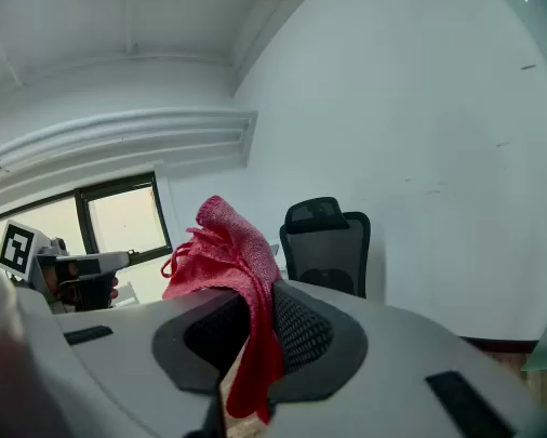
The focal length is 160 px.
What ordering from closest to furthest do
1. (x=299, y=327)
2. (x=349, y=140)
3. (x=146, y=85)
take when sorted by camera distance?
(x=299, y=327), (x=349, y=140), (x=146, y=85)

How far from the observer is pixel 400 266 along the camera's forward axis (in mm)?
831

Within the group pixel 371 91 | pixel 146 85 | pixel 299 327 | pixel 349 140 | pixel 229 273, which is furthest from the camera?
pixel 146 85

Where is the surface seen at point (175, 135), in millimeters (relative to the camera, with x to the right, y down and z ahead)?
(-979, -814, 1344)

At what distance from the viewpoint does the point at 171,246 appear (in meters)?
1.521

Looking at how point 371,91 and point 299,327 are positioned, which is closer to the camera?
point 299,327

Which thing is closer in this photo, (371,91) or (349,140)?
(371,91)

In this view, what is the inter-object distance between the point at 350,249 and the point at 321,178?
55.5cm

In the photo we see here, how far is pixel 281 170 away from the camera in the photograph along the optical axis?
4.700 feet

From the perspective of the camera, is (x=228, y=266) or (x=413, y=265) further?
(x=413, y=265)

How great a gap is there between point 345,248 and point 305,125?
35.18 inches

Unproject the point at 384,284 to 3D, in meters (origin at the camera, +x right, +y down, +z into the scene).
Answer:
(0.719, 0.443, 0.935)

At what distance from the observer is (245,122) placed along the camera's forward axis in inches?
63.91

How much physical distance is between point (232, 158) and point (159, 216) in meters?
1.076

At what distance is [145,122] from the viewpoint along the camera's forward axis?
995 millimetres

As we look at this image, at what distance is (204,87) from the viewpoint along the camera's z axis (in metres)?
1.527

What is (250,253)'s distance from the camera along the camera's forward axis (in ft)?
0.354

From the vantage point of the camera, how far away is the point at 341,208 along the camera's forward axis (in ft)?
3.522

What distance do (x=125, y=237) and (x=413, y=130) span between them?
242.5cm

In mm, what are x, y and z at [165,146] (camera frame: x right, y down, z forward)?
(-1117, -731, 1394)

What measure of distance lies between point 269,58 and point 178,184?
1.517 m

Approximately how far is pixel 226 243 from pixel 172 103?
205.3cm

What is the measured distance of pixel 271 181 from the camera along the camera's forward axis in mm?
1578
